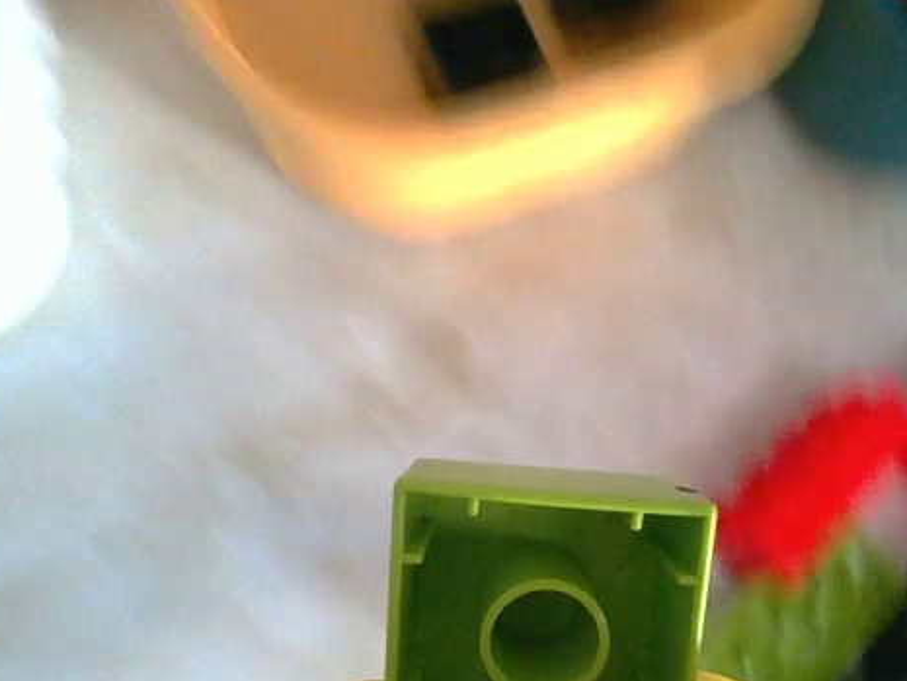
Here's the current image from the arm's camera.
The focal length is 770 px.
Could you tell me how long the red lego seen at (x=788, y=508) is in the real world?
A) 0.13 m
B) 0.07 m
B
Width across the red lego seen at (x=788, y=508), please. Answer in m. No need to be exact.
0.03 m.
Estimate how far from the lens the lime green brick seen at (x=788, y=640) is.
A) 0.43 m
B) 0.31 m
C) 0.22 m
D) 0.61 m
C
